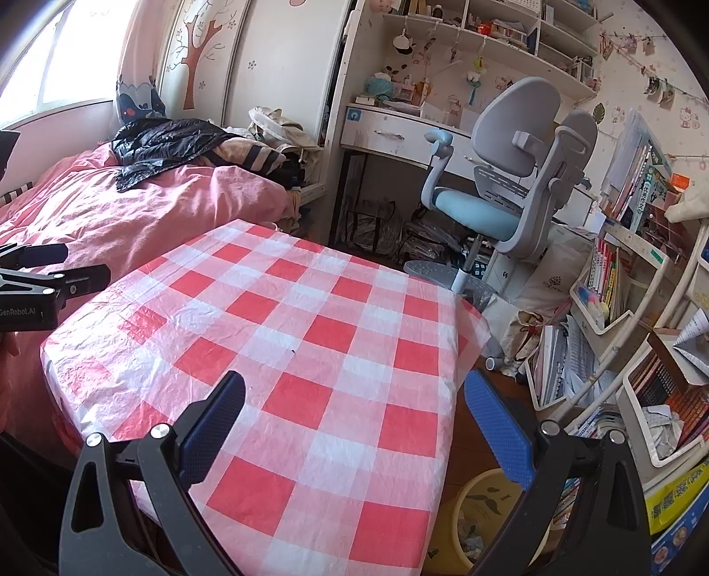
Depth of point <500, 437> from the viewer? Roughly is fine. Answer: 8 cm
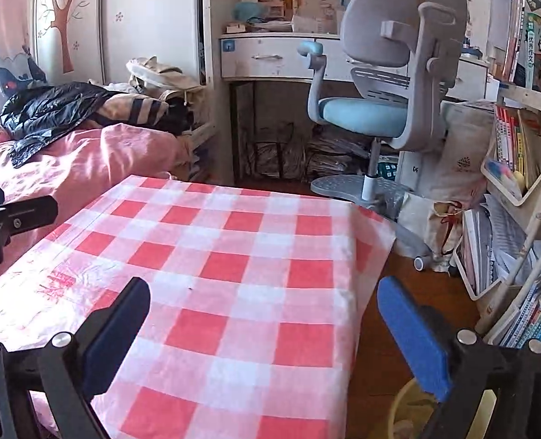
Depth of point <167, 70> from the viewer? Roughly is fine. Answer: 100 cm
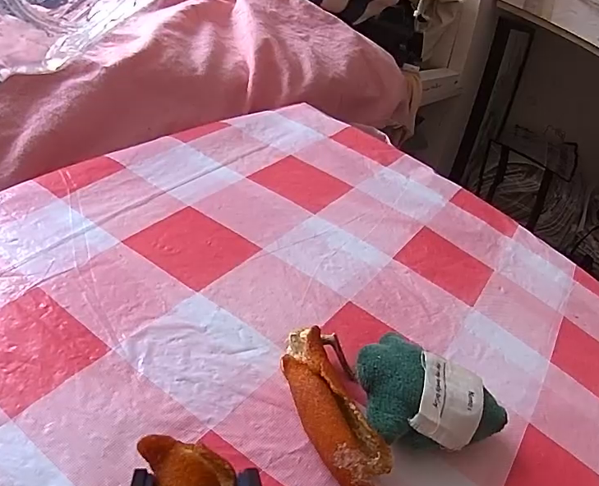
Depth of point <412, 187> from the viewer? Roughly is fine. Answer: 39 cm
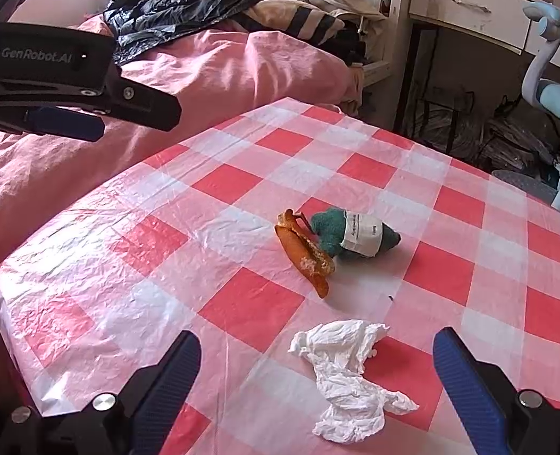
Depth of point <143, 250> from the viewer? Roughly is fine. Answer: 26 cm
